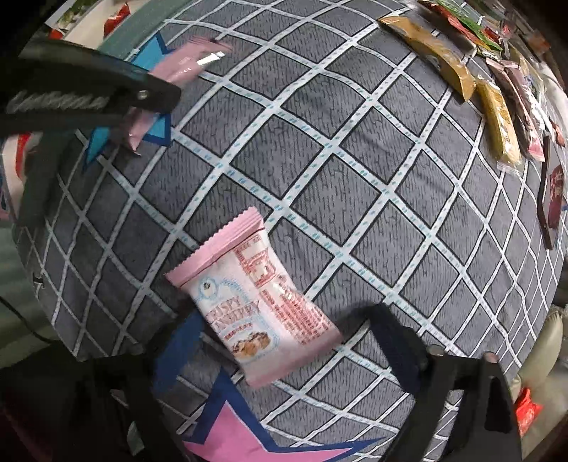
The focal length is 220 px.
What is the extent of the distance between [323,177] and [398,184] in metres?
0.04

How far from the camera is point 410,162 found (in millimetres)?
103

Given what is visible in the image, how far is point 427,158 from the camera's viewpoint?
0.10 metres

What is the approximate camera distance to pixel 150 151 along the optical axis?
9.8 cm

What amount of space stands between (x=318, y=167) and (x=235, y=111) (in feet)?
0.18

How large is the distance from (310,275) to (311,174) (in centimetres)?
5.0

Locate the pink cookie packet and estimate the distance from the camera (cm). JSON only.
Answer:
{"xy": [256, 306], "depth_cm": 10.4}

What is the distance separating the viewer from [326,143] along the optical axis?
10.1cm

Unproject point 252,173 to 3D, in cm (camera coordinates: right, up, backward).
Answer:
(-1.6, 3.4, -10.1)

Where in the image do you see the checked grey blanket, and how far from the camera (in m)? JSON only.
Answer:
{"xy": [355, 178], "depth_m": 0.103}

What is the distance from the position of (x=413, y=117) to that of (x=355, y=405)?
0.635 ft

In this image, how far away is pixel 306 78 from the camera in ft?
0.32

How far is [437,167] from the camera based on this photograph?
4.08 inches

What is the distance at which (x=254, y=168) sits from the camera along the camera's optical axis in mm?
101

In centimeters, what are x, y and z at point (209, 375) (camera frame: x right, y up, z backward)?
(-4.8, -8.4, -11.5)

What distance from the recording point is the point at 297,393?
0.11 metres
